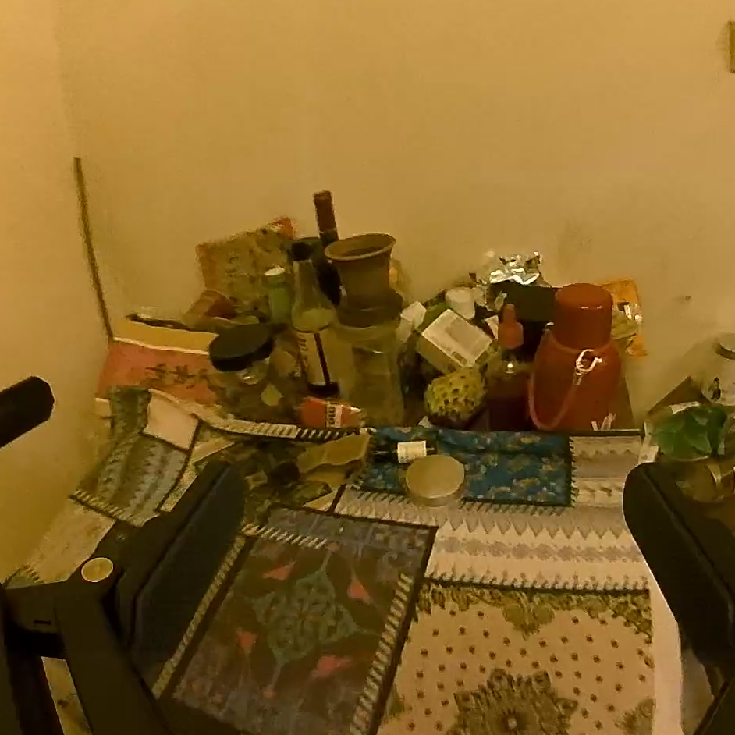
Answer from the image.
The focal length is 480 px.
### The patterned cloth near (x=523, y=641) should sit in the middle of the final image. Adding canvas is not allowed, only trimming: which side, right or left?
left

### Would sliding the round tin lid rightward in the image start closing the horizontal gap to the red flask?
yes

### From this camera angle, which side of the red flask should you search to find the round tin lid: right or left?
left

